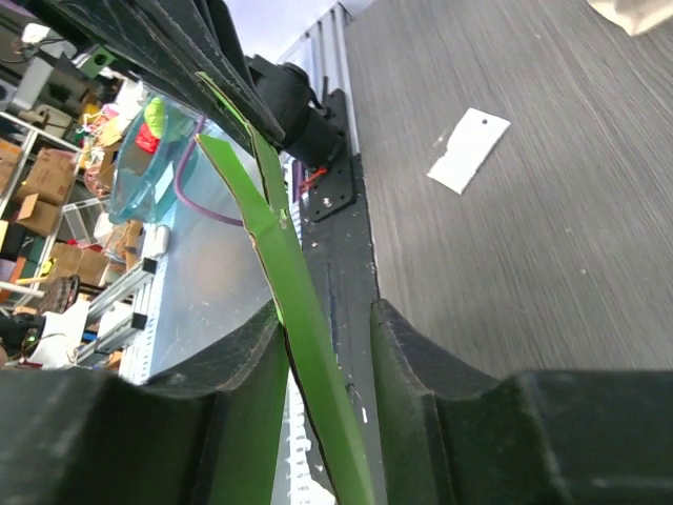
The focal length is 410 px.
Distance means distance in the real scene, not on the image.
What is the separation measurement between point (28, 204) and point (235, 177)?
12.889ft

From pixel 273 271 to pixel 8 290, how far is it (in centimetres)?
349.5

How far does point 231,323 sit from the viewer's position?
1.843ft

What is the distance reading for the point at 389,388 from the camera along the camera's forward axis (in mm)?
100

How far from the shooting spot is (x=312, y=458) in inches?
15.21

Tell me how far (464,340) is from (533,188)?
13.5 centimetres

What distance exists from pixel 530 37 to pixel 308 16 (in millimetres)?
439

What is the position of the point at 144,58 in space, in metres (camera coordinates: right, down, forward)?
(-0.068, -0.068, 0.144)

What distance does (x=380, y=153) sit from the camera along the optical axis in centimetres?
47.7

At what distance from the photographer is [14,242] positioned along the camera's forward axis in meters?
3.160

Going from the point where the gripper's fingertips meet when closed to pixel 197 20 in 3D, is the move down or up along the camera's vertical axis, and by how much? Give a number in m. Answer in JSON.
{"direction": "up", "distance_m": 0.099}

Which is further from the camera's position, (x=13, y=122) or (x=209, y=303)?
(x=13, y=122)

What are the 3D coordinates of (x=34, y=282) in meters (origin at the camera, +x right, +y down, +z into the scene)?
(-2.149, 0.215, 2.881)

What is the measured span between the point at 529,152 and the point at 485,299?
0.132m

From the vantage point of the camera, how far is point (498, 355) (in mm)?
307

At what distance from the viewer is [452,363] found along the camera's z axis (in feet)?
0.277

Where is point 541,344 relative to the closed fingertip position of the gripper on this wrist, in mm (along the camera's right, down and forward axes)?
(146, 47, 140)

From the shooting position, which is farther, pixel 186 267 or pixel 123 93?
pixel 123 93

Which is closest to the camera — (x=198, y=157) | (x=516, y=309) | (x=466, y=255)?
(x=516, y=309)

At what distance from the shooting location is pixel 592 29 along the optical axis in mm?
347

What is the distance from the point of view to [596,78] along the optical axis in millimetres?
330

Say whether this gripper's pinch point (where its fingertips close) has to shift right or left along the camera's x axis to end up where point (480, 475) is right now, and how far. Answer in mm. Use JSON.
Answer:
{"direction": "right", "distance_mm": 20}

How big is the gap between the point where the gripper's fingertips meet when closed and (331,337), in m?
0.285

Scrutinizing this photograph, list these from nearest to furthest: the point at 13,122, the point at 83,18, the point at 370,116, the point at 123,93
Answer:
the point at 83,18 < the point at 370,116 < the point at 123,93 < the point at 13,122

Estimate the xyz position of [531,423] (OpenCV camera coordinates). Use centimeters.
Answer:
(1.7, 1.5, 3.6)

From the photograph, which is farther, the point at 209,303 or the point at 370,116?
the point at 209,303

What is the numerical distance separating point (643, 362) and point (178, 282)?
0.662 metres
